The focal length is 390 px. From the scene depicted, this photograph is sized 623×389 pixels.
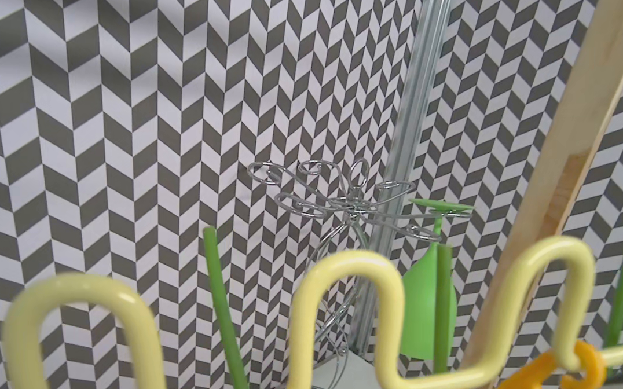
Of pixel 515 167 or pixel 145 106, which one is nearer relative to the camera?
pixel 145 106

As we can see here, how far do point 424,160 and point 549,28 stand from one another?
21.0 centimetres

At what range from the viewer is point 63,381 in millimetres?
331

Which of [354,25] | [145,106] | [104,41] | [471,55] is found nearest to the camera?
[104,41]

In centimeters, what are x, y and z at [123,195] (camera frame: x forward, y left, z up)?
(34.5, 17.2, -0.3)

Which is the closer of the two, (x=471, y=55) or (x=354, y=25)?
(x=354, y=25)

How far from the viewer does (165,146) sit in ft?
1.207

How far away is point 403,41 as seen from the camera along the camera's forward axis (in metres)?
0.619

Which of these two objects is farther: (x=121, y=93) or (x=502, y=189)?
(x=502, y=189)

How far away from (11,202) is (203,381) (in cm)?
30.9

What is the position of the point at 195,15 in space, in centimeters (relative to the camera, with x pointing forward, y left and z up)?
(36.4, 10.3, 14.2)

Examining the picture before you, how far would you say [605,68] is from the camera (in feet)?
0.795

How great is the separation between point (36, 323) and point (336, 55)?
0.498 m

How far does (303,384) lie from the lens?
7.5 centimetres

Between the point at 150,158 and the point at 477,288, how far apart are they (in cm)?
51.9

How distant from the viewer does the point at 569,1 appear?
0.555m

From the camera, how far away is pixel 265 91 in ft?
1.460

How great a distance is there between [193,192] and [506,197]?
0.448 m

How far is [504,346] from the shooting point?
0.097m

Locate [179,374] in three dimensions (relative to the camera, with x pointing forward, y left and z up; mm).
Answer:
(440, 163, -211)

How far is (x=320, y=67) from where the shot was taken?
0.501m

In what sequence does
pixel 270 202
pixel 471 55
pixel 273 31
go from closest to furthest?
pixel 273 31 < pixel 270 202 < pixel 471 55

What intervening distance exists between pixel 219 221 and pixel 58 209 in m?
0.170
